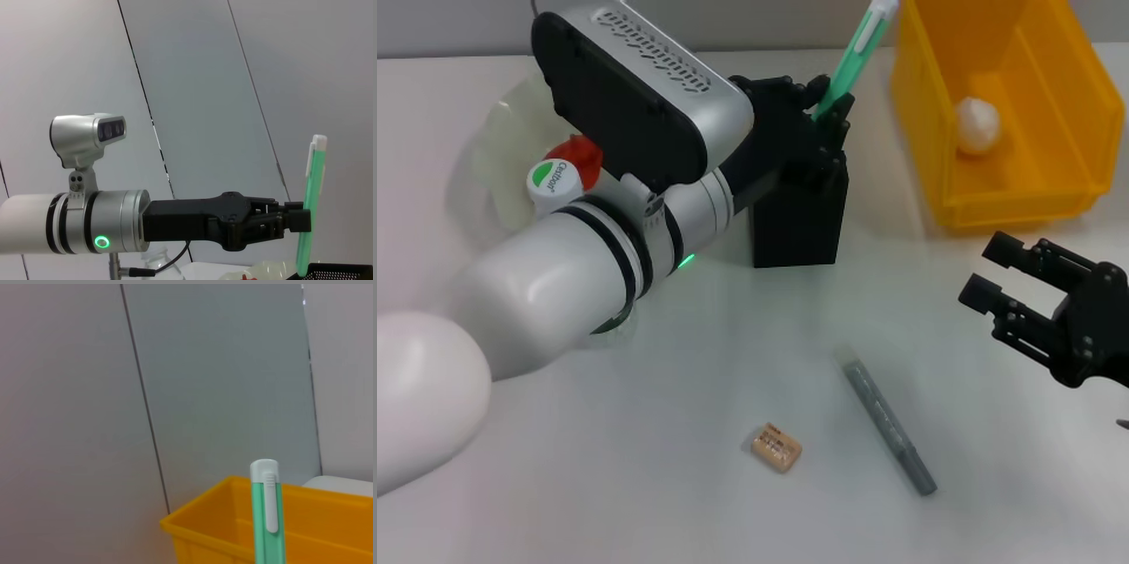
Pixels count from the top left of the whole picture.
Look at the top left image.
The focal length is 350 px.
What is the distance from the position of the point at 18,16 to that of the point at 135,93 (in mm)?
348

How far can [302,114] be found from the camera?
61.8 centimetres

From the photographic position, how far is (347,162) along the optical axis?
0.57 m

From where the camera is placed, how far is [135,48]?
103.1cm

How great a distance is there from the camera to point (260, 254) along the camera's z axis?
2.515ft

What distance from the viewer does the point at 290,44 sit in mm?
613

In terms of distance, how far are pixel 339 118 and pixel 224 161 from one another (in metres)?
0.30

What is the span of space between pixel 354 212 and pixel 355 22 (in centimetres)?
29.5

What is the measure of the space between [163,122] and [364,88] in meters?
0.57

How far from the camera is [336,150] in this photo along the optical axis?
0.58 m

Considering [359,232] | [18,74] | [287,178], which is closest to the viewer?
[359,232]

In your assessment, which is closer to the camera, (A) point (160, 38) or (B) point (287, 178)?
(B) point (287, 178)

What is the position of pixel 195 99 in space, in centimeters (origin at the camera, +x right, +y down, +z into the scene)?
(1.2, -9.9, 85.1)

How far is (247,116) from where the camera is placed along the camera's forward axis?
2.377 feet

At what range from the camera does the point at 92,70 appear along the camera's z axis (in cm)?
97.0

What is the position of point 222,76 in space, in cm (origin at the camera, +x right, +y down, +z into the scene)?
(6.8, -14.0, 76.3)
